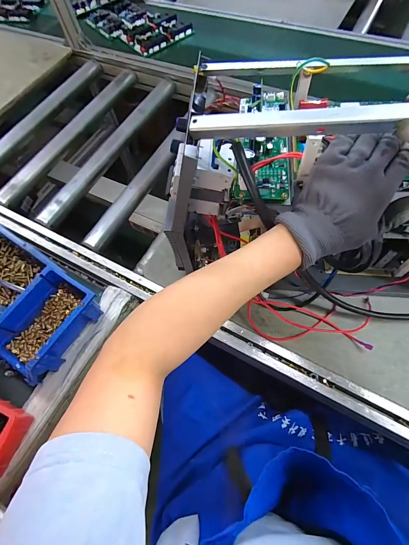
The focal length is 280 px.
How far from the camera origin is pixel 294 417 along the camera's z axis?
19.88 inches

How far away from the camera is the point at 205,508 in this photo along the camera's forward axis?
0.391m

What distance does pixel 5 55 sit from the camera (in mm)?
948

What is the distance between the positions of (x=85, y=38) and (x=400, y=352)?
4.094 ft

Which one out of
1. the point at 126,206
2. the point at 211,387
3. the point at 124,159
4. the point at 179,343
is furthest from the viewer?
the point at 124,159

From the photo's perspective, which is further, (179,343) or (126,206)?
(126,206)

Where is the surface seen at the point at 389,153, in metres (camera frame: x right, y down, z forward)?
(0.177, -0.114, 0.266)

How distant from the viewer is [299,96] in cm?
34.7

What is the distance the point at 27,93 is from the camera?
0.881 meters

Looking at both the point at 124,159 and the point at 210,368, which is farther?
the point at 124,159

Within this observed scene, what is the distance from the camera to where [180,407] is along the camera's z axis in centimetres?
52.8

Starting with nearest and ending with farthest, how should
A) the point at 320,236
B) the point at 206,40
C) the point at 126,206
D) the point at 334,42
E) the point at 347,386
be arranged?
the point at 320,236
the point at 347,386
the point at 126,206
the point at 334,42
the point at 206,40

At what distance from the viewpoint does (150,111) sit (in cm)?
79.1

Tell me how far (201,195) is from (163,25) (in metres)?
0.948

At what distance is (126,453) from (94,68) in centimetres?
115.9

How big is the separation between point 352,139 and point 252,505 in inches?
13.52

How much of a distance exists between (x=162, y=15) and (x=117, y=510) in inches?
50.97

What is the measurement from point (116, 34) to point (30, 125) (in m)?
0.434

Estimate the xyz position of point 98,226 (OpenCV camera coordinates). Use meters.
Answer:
(-0.244, -0.106, 0.640)

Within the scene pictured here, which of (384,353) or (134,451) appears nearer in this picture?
(134,451)

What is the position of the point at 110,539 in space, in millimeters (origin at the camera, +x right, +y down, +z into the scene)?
(-54, 152, 158)

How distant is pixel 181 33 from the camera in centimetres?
91.4

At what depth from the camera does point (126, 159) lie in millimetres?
1353
